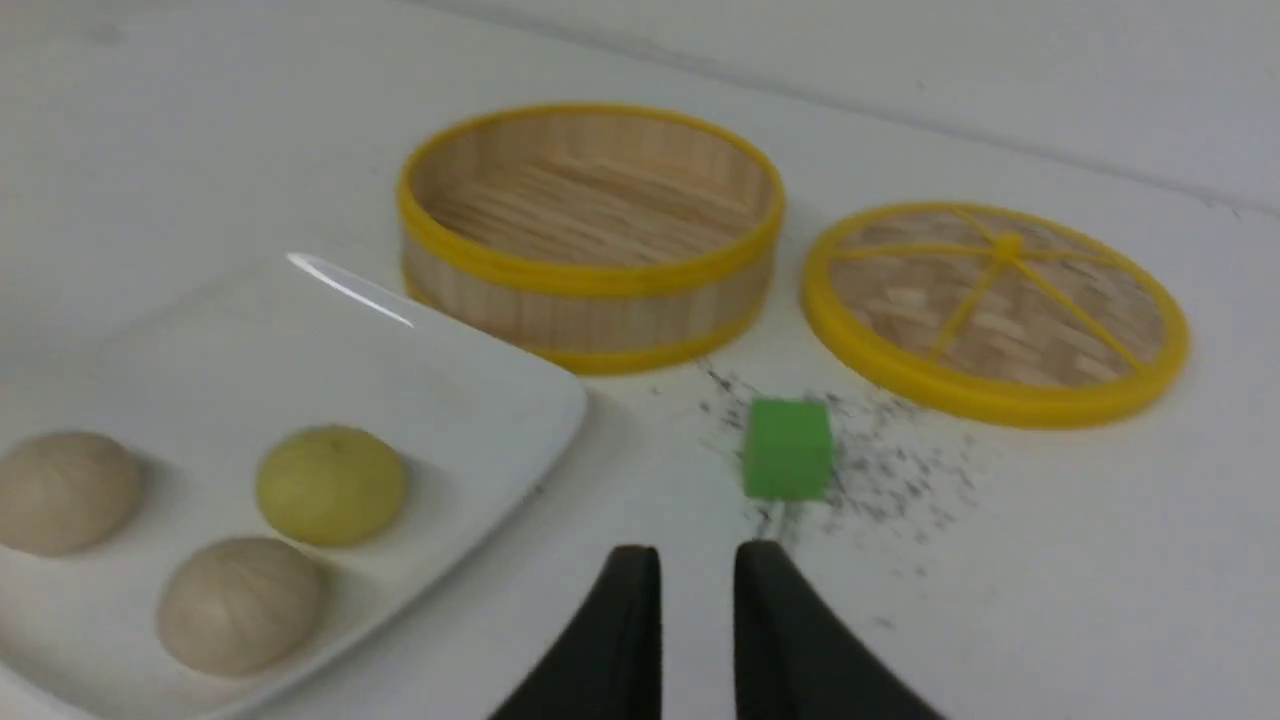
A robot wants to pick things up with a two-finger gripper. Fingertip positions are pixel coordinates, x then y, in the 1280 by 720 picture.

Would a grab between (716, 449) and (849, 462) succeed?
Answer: Yes

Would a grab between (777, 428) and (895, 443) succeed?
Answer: No

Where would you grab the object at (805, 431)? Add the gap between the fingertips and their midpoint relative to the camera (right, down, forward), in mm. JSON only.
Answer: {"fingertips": [[722, 458], [844, 472]], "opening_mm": 57, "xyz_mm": [57, 41, 420]}

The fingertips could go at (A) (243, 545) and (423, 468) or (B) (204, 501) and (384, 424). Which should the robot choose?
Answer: A

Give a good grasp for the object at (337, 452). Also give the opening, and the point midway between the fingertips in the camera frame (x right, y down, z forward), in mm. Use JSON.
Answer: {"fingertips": [[233, 534], [433, 483]], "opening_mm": 78, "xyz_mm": [-132, 54, 372]}

